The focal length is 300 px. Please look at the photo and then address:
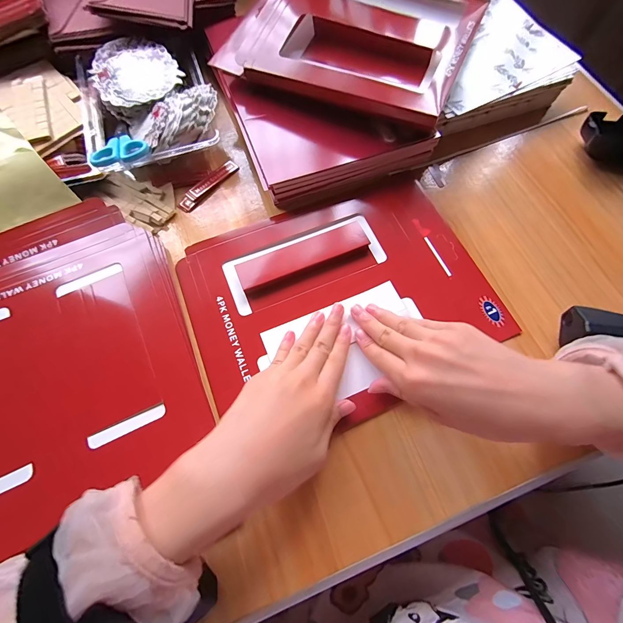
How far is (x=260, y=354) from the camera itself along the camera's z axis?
0.254 metres

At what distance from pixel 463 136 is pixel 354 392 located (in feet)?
1.014

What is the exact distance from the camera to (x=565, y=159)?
1.077 feet

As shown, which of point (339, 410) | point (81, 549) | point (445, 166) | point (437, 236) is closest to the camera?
point (81, 549)

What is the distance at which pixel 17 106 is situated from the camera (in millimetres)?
307

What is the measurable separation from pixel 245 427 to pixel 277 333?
10.0 cm

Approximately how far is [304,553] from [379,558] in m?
0.051

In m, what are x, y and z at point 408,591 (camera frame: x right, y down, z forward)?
(0.082, 0.238, 0.257)

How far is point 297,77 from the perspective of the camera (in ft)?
0.940

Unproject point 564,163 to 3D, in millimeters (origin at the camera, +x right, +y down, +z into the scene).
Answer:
(272, -159, 327)

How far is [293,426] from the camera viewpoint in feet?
0.604

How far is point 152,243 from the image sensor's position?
28.2 cm

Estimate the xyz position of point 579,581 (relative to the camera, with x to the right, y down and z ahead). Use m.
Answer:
(0.210, 0.211, 0.238)

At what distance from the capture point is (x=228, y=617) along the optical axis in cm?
19.1

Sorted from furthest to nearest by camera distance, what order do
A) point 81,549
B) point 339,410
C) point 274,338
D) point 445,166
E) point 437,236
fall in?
point 445,166 > point 437,236 > point 274,338 > point 339,410 > point 81,549

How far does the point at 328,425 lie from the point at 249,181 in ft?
0.824

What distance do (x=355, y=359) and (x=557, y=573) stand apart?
0.249 meters

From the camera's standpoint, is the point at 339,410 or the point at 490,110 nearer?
the point at 339,410

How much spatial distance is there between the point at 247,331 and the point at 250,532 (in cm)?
14.5

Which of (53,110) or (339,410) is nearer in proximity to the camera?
(339,410)

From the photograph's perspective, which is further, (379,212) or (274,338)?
(379,212)

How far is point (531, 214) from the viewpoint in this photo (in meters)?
0.304

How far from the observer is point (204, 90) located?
0.298 metres
